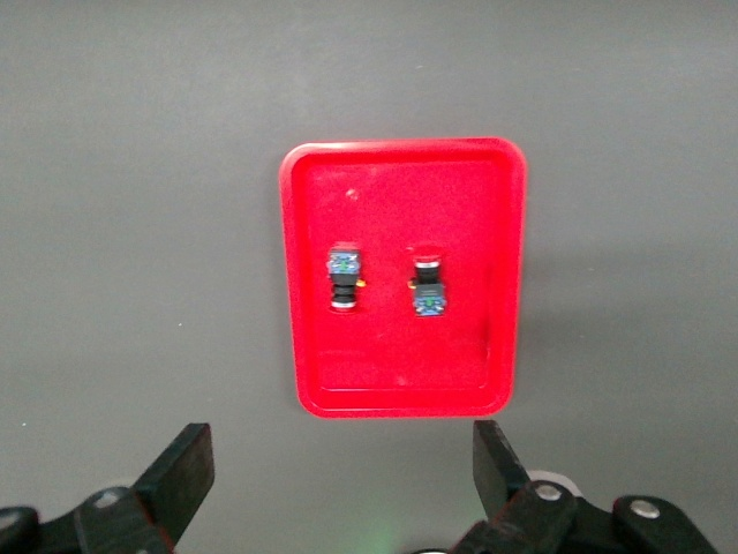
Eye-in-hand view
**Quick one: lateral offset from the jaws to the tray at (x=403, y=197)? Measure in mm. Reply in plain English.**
The off-center distance of the tray at (x=403, y=197) from the gripper centerline is 45 mm to the right.

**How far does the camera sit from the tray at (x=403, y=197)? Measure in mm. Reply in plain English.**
In camera coordinates, the tray at (x=403, y=197) has a depth of 515 mm.

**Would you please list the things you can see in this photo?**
A red tray holding two small dark objects with blue parts, a plain grey surface, and two black gripper fingers.

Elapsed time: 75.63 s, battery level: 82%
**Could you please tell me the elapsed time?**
75.63 s

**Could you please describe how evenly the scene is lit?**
Fairly even, soft lighting

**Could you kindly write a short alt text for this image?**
Two small electronic-looking parts lie in a red tray on a grey surface, with black gripper fingers at the bottom edge.

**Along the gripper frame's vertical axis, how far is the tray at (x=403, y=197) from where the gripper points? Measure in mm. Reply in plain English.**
In the gripper's frame, the tray at (x=403, y=197) sits relative to its pointing line, up or down, at 128 mm up.

